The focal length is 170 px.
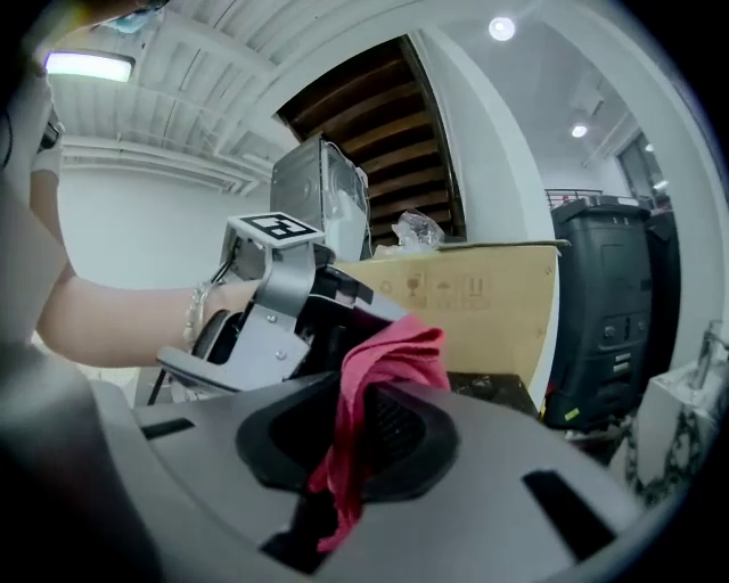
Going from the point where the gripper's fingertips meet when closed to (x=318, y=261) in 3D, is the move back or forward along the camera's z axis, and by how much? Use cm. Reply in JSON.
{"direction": "forward", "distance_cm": 2.3}

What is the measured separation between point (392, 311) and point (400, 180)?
1962 mm

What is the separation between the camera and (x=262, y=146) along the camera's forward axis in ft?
4.933

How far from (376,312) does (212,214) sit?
273.5 centimetres

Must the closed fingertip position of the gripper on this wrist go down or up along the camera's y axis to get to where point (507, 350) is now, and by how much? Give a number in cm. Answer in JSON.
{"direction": "down", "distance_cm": 6.7}

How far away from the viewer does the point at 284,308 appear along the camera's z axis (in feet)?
0.311

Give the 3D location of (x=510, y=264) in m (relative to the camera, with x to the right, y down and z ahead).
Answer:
(0.271, -0.045, 0.241)

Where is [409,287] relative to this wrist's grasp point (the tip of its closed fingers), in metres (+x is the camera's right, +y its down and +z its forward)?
(0.118, -0.059, 0.242)

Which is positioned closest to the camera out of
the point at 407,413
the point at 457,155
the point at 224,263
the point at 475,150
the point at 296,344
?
the point at 407,413

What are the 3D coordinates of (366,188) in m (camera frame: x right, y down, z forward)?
(0.077, -0.787, 1.213)

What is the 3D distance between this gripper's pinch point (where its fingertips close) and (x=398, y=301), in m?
0.281

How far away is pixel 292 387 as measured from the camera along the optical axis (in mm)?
79

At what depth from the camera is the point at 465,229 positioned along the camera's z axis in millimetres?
1866

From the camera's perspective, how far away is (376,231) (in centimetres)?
228.8

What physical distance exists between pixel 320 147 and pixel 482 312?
3.654ft

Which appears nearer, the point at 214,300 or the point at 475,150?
the point at 214,300

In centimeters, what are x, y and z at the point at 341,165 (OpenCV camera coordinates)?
(-9.5, -79.1, 94.9)

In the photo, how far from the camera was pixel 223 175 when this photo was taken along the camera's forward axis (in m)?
1.595

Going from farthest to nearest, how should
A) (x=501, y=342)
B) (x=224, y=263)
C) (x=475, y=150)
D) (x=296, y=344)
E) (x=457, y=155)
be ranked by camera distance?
1. (x=457, y=155)
2. (x=475, y=150)
3. (x=501, y=342)
4. (x=224, y=263)
5. (x=296, y=344)

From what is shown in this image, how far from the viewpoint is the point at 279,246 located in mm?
103

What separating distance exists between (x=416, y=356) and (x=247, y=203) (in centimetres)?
301.2

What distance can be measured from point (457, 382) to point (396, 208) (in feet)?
6.581

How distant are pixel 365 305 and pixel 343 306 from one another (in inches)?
0.63

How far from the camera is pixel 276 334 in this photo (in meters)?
0.087

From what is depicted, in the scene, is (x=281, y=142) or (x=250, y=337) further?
(x=281, y=142)

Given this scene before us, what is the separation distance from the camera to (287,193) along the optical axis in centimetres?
94.8
